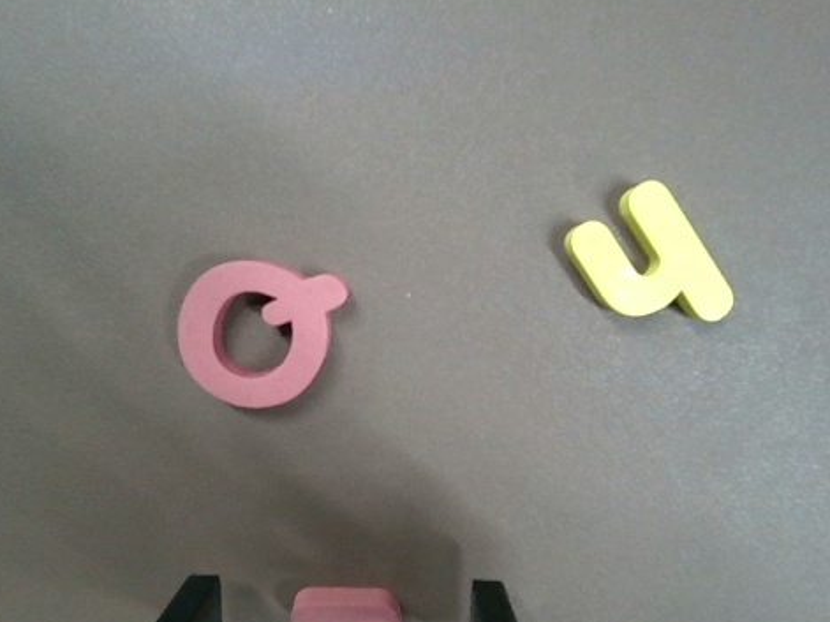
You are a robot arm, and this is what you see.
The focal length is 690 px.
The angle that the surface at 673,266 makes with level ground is 1°.
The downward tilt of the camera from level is 87°.
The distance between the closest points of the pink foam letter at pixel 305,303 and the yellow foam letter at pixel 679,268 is 4.7 centimetres.
